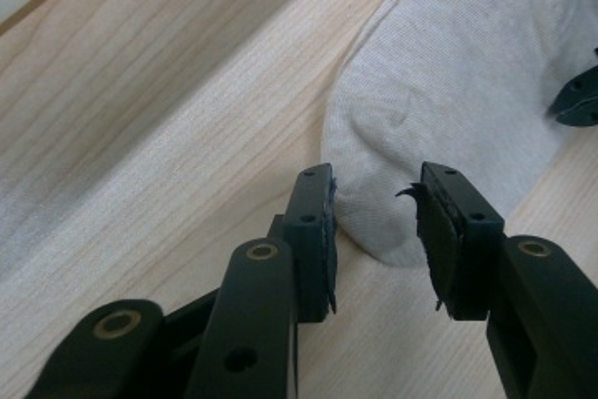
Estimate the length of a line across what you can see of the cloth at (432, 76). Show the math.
Physical size ~ 8.8 cm
Edge pixels: (362, 30), (552, 156)
Apparent size = sqrt((552 - 362)**2 + (156 - 30)**2) = 228 px
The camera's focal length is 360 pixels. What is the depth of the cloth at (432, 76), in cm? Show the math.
Distance = focal length * physical size / apparent size = 360 * 8.8 / 228 = 13.9 cm
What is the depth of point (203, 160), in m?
0.110
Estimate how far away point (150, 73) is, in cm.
10.6
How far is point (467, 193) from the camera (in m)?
0.087
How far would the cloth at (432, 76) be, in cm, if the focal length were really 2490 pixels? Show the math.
Distance = focal length * physical size / apparent size = 2490 * 8.8 / 228 = 96.1 cm
